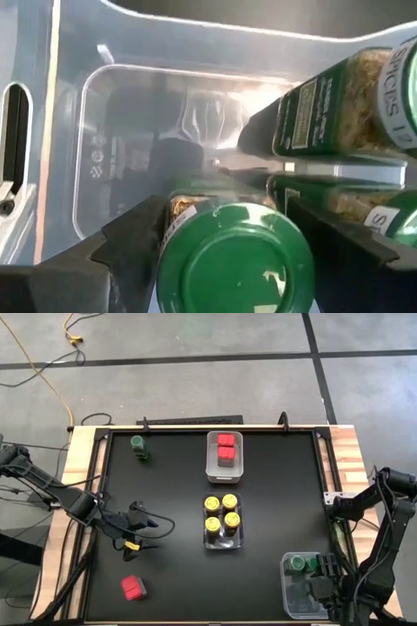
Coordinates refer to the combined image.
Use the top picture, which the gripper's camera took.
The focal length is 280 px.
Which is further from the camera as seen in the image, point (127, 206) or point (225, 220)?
point (127, 206)

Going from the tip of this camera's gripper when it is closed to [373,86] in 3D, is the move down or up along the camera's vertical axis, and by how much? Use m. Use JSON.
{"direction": "up", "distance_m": 0.046}

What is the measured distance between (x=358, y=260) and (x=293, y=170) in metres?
0.135

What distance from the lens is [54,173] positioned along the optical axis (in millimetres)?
180

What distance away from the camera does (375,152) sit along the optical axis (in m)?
0.111

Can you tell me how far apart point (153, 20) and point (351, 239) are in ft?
0.552

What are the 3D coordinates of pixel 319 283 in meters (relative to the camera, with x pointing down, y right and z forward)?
(0.037, 0.033, 0.083)

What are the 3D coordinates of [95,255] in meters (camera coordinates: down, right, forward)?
(0.021, -0.025, 0.060)

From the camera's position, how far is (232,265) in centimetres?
7.4

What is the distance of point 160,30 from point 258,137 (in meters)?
0.096

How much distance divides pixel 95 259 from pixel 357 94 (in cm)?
11.1

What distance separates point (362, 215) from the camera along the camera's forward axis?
0.349ft

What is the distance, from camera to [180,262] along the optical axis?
74mm

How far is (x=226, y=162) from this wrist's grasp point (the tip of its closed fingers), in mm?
85

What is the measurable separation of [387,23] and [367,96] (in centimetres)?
13.9

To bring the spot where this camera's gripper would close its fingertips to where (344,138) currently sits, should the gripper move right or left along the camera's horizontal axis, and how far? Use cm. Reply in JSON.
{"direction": "right", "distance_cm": 4.9}

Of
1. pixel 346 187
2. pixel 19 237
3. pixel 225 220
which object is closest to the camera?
pixel 225 220

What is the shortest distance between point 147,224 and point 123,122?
0.119 meters

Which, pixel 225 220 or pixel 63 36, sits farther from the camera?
pixel 63 36

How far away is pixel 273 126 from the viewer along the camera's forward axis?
0.644 feet

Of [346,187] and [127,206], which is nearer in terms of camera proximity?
[346,187]

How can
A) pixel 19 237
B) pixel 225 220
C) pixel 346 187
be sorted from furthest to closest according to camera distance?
1. pixel 19 237
2. pixel 346 187
3. pixel 225 220

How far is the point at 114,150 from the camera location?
7.22 inches

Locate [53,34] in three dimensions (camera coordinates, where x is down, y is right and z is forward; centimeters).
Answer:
(-7.6, -9.7, 17.2)

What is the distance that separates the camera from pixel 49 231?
0.591 ft

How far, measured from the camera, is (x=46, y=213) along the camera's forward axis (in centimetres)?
18.0

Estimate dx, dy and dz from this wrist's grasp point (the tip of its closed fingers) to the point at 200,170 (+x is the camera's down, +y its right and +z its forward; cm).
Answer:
(-1.0, -1.3, 8.1)
